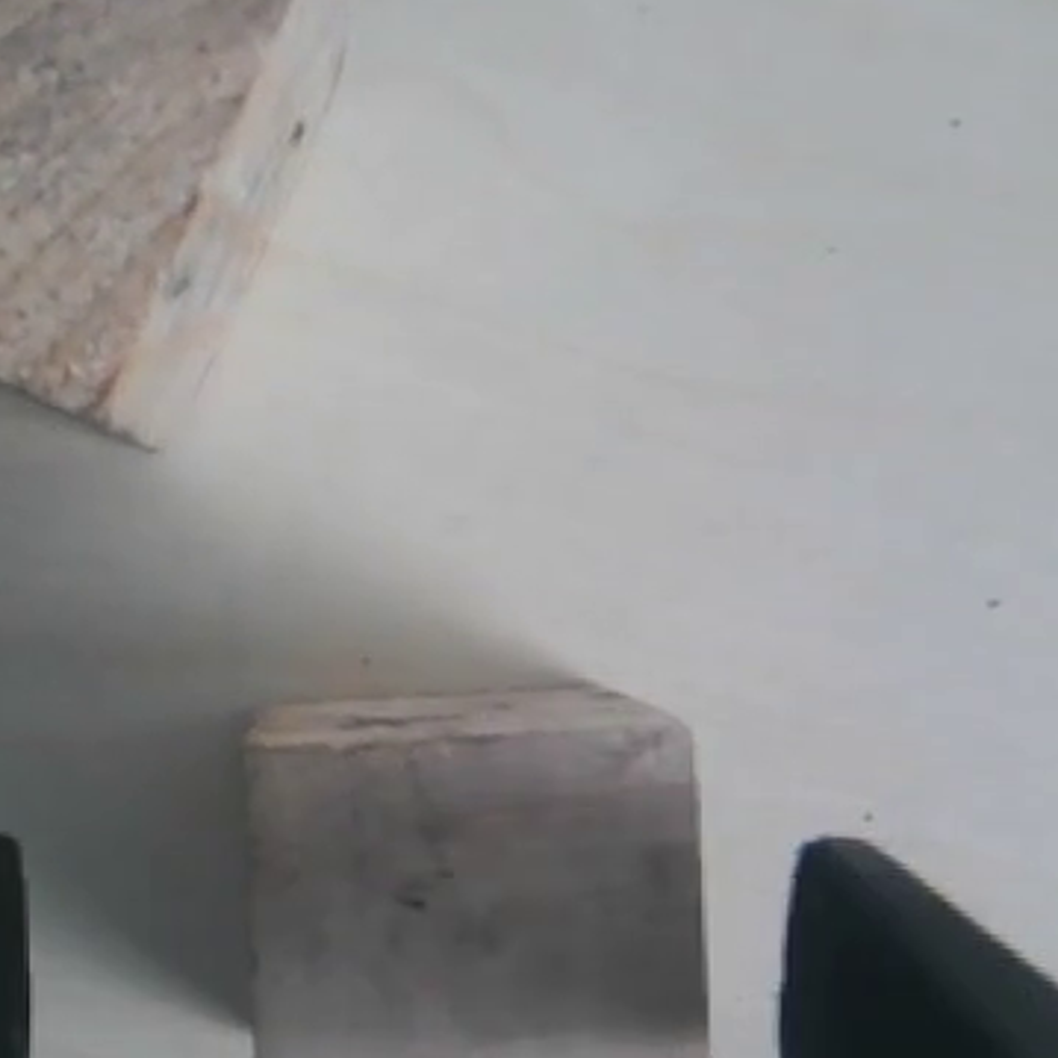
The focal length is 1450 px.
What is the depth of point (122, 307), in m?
0.116
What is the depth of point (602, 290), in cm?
16.8
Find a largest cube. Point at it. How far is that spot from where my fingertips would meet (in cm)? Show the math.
Where the fingertips would meet: pixel (395, 925), depth ≈ 12.0 cm
Largest cube: pixel (481, 965), depth ≈ 11.4 cm
Ahead = object depth - fingertip depth = 11.4 - 12.0 = -0.6 cm
Right of the fingertips ≈ 0.7 cm
Down from the fingertips ≈ 0.1 cm
Straight-line distance = sqrt(ahead^2 + right^2 + down^2) = sqrt((-0.6)^2 + 0.7^2 + 0.1^2) = 0.9 cm
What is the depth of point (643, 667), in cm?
16.9
